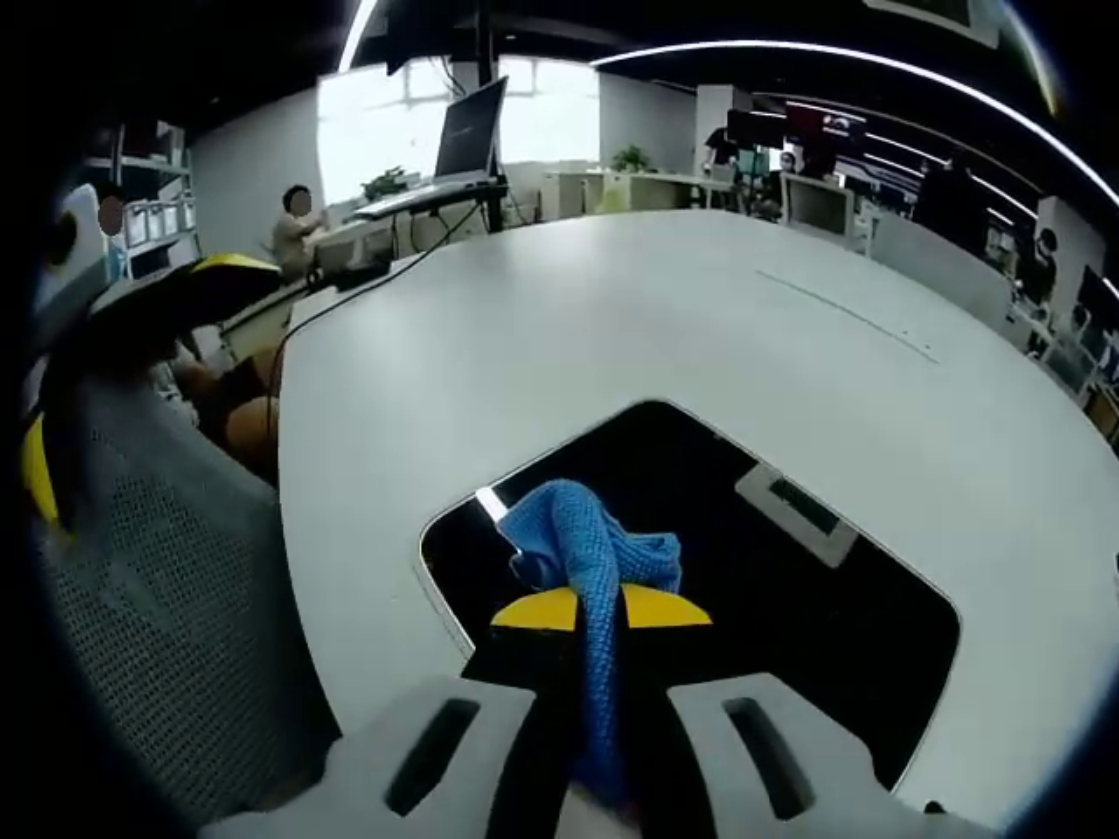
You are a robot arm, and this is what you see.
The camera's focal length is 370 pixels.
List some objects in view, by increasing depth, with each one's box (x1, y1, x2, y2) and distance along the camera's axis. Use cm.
computer monitor: [434, 77, 507, 180]; 63.0 cm
computer monitor: [782, 173, 855, 246]; 145.3 cm
green potted plant: [362, 166, 407, 203]; 201.1 cm
green potted plant: [612, 143, 650, 173]; 363.0 cm

